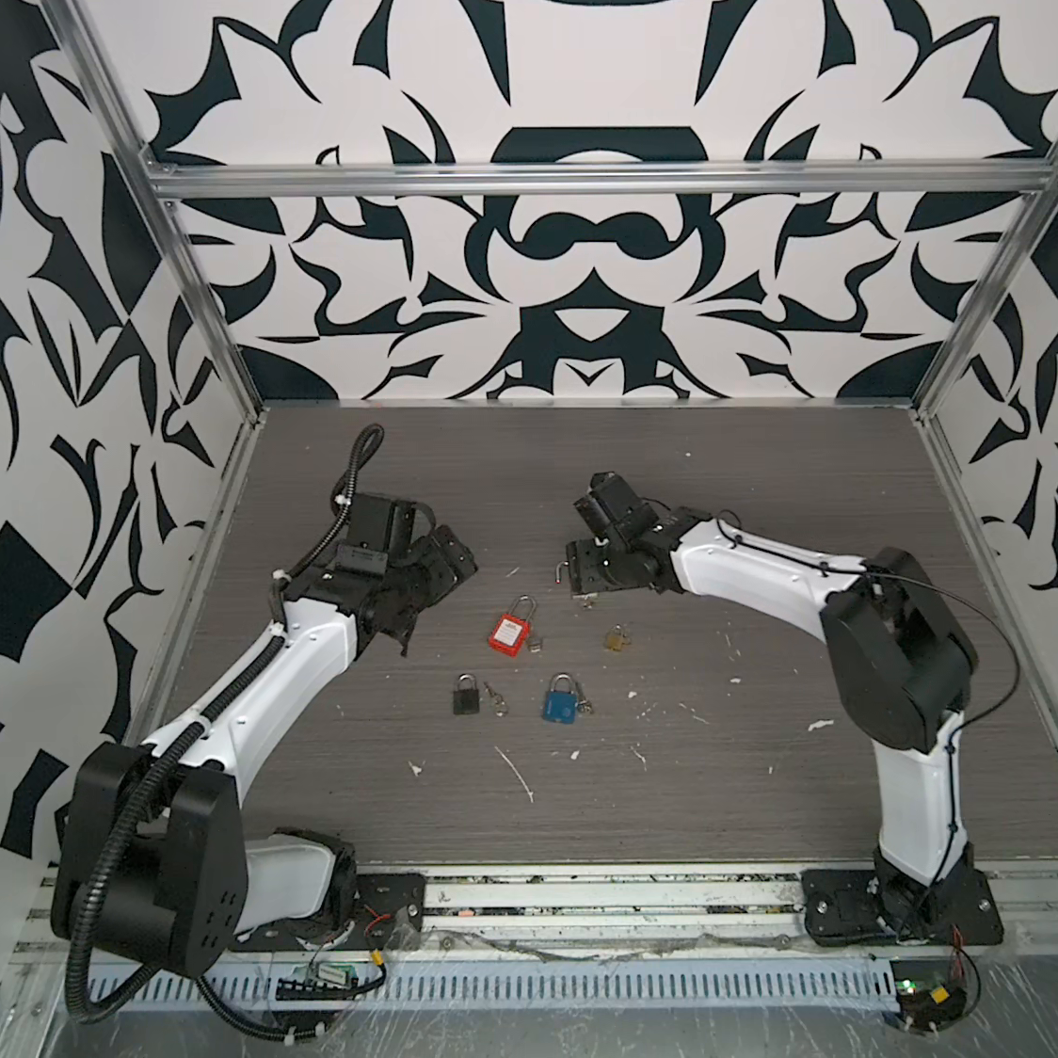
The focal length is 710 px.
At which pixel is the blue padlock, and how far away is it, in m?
(561, 702), 0.905 m
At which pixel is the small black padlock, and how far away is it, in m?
(465, 697), 0.901 m
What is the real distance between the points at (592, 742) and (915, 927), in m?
0.37
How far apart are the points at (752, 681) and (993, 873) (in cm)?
31.8
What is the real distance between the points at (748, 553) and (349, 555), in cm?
36.7
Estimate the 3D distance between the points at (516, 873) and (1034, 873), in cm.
57.7
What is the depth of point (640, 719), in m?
0.89
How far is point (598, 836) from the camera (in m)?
0.81
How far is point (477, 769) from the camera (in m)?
0.85
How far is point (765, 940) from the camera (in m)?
0.74
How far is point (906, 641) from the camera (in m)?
0.55
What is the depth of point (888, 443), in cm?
123.5
